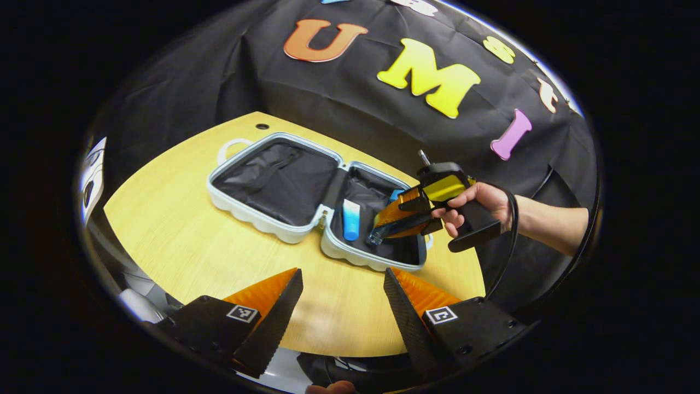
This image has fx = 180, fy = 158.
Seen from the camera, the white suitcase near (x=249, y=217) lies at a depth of 24.5 centimetres.
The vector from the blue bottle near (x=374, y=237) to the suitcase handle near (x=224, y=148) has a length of 37.5 centimetres.
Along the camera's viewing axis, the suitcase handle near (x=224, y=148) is 28.2 centimetres out.
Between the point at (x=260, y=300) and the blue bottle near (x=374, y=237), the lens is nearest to the point at (x=260, y=300).
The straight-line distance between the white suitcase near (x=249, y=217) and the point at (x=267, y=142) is 23.7 centimetres.
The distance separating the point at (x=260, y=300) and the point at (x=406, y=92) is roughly 71.2 centimetres.
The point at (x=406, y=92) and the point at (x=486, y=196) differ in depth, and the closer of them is the point at (x=486, y=196).
